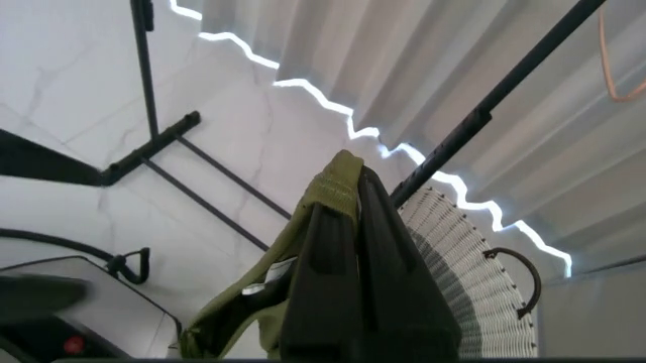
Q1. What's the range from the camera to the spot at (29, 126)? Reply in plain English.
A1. Maybe 1.00 meters.

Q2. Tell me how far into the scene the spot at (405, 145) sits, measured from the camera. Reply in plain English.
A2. I'd estimate 1.42 meters.

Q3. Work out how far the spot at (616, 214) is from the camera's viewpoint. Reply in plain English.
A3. Maybe 1.17 meters.

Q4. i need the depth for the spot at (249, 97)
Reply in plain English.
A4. Looks like 1.36 meters.

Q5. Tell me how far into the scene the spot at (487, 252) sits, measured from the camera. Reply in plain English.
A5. 0.73 meters, roughly.

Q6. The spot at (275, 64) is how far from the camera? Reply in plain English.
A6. It's roughly 1.46 meters from the lens.

